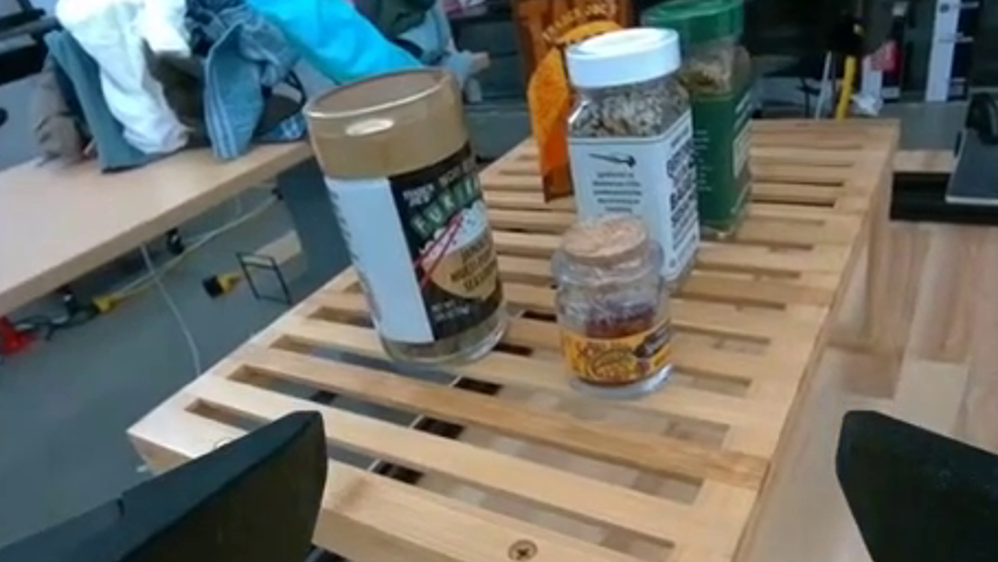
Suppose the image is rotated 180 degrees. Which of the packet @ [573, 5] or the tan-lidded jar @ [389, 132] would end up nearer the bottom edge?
The packet

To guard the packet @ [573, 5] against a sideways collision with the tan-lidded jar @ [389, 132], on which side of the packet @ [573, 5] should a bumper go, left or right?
Left

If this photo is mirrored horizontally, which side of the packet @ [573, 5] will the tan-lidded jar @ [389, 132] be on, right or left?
Right

